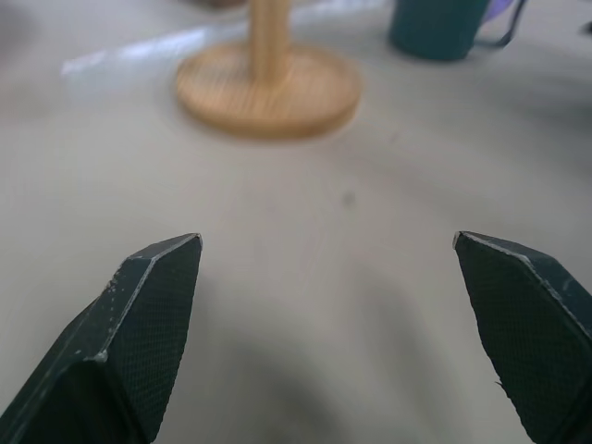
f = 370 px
What's the difference between how far the spot at pixel column 478, row 302 is and how far the spot at pixel column 130, row 366 is from the camera?
around 31 mm
What's the difference between how far the spot at pixel column 189, row 251 is and how far the spot at pixel column 165, row 402 is from the camera?
around 20 mm
What's the difference between how far the spot at pixel column 358, row 214 is and how far the spot at pixel column 343, row 392 is from the camera?
around 58 mm
